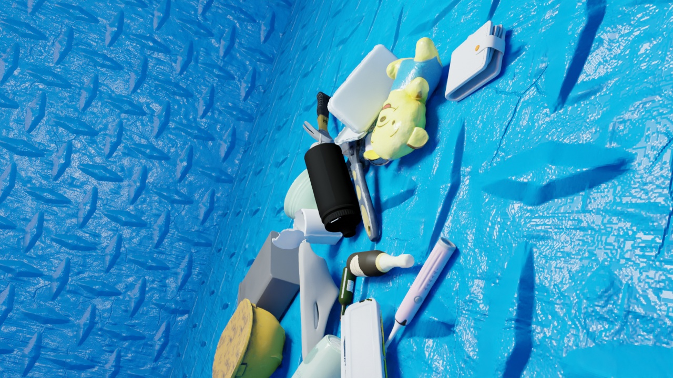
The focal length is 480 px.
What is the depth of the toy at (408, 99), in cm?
88.3
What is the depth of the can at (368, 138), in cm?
98.5
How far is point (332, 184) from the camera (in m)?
0.982
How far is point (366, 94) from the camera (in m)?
0.952
